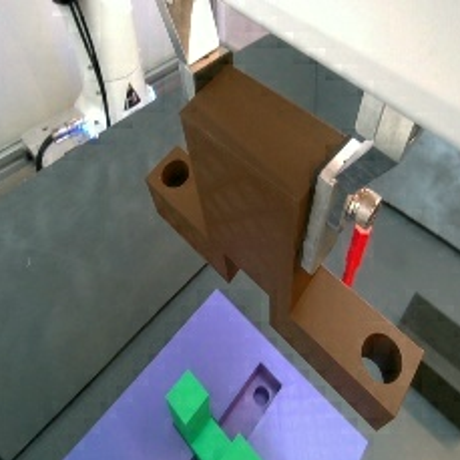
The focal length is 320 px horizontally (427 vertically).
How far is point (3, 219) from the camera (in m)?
0.362
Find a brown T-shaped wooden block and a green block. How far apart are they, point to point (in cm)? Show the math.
Brown T-shaped wooden block: at (240, 197), depth ≈ 14.5 cm
Green block: at (189, 400), depth ≈ 30.3 cm
Difference across the image ≈ 13.2 cm
Depth difference = 30.3 − 14.5 = 15.8 cm
Total distance = √(difference across the image² + depth difference²) = √(13.2² + 15.8²) = 20.6 cm
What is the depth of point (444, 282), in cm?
51.2
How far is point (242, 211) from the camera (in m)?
0.151
